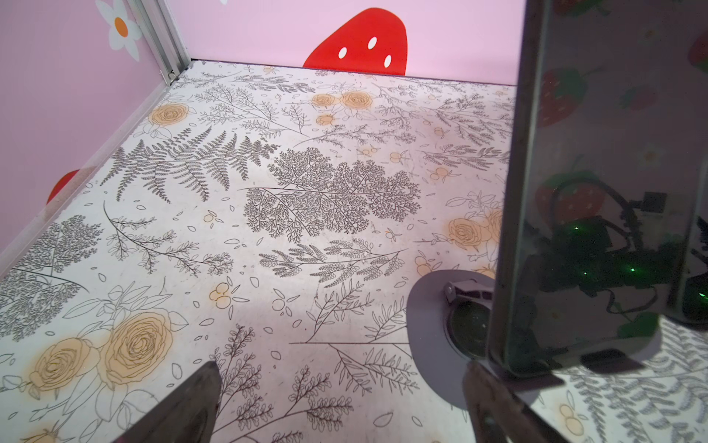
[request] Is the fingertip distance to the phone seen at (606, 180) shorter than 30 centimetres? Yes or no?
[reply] Yes
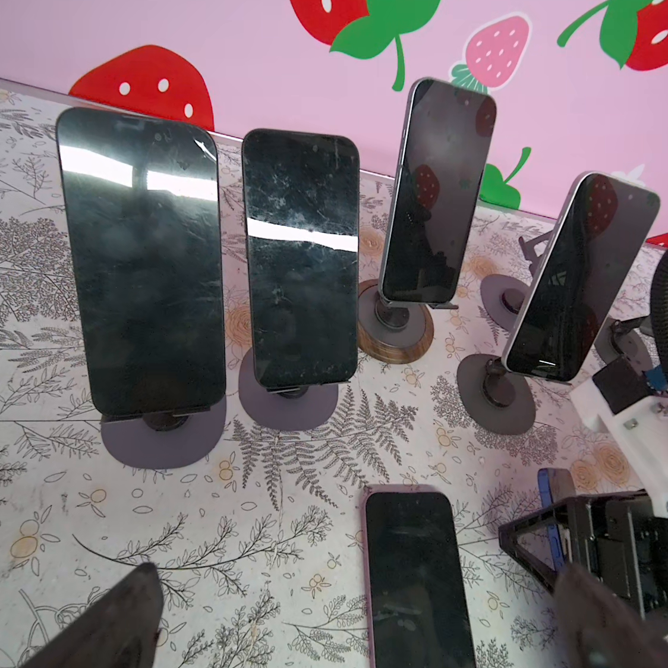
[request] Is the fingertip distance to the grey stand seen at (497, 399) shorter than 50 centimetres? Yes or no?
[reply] Yes
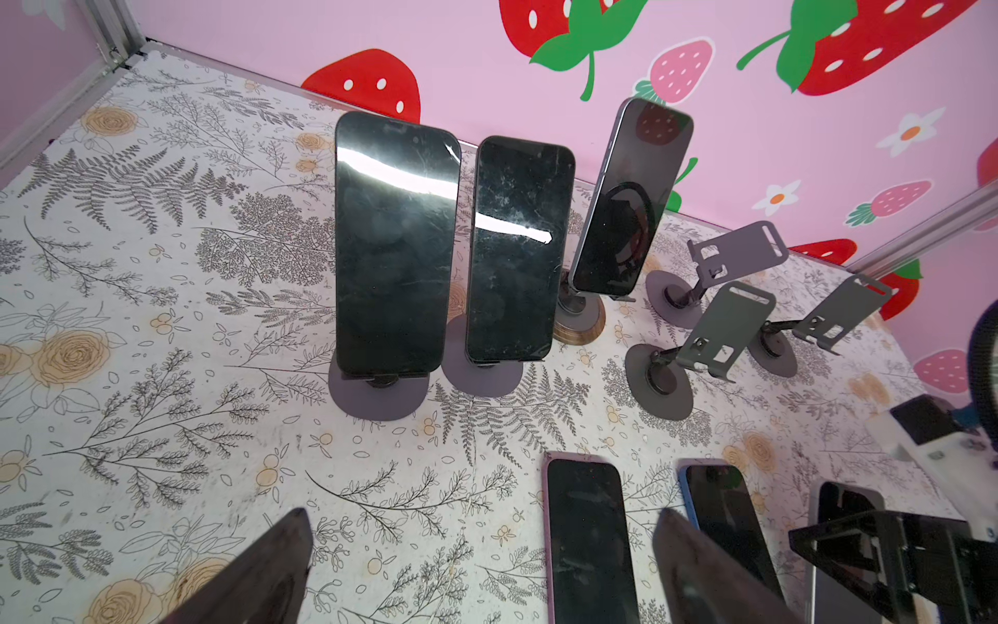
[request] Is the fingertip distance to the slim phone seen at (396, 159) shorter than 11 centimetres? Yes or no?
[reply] No
